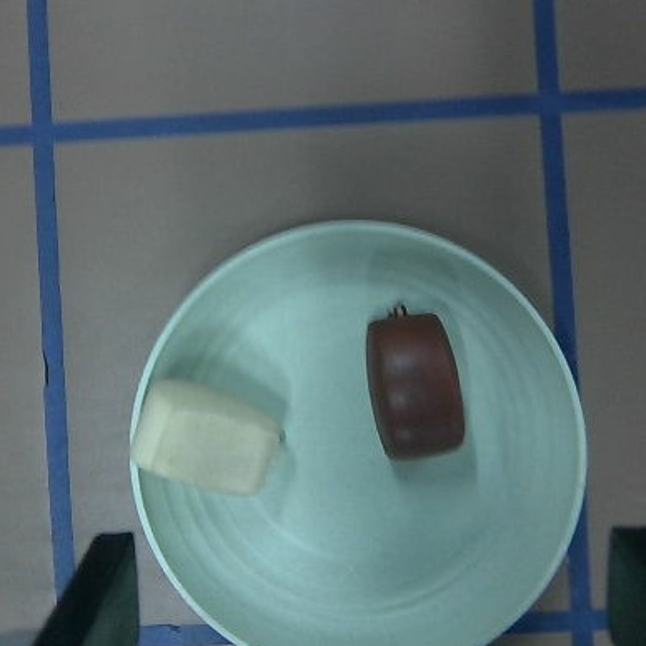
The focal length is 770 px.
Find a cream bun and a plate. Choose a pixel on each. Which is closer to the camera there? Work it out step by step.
Cream bun: at (207, 440), depth ≈ 32.1 cm
Plate: at (352, 566), depth ≈ 36.2 cm
Compare the depths: 32.1 < 36.2
Answer: cream bun
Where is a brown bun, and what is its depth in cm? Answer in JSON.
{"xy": [417, 383], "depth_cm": 32.1}
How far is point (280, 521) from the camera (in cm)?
36.3
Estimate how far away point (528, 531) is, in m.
0.348
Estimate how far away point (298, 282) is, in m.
0.360
